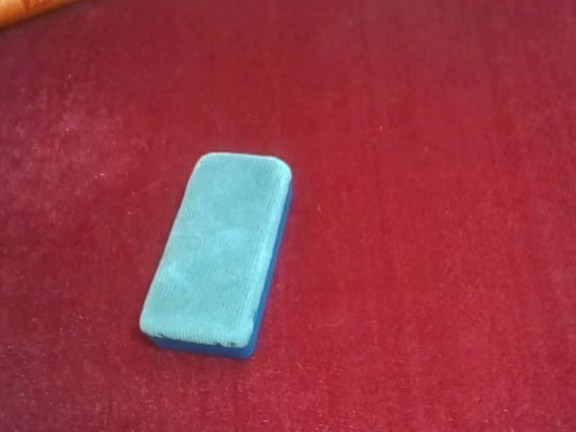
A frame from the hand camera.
Prompt: Tell me the distance from the viewpoint to the point at column 398, row 405.
Response: Looks like 37.0 centimetres.

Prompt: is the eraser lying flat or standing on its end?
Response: it's lying flat.

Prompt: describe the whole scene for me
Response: a rectangular eraser with a light teal fabric top and a darker blue base rests on a red, velvety surface. part of something orange-brown pokes in at the top left corner. the rest of the surface is mostly bare, with a few tiny specks on it.

Prompt: What's the z-distance of the point at column 217, row 252 from the camera?
Response: It's about 40.2 centimetres away.

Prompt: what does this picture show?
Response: it shows a blue block-shaped eraser with a soft light teal pad on a red fabric surface.

